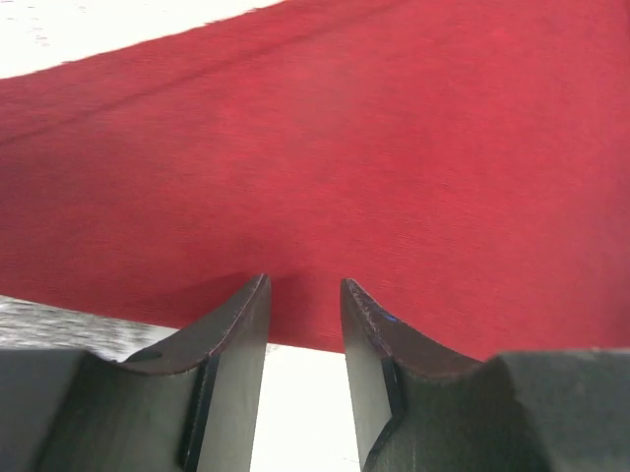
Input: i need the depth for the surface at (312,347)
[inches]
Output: 7.3in
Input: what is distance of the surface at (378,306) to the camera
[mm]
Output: 111mm
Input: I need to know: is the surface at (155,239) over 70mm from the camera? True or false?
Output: true
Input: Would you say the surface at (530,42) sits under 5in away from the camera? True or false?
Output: false
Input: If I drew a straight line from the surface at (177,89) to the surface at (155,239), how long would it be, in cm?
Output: 5.8cm
